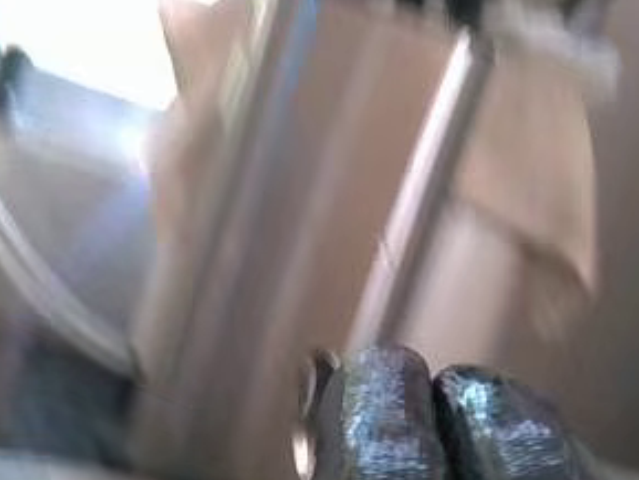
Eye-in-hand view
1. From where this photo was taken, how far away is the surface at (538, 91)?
approx. 51.3 cm
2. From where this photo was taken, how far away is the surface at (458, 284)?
approx. 51.2 cm
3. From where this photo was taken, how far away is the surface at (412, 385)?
approx. 8.4 cm
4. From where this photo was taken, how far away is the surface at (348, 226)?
approx. 38.5 cm
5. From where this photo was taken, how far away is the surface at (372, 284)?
approx. 38.6 cm
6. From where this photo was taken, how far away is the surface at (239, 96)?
approx. 47.5 cm
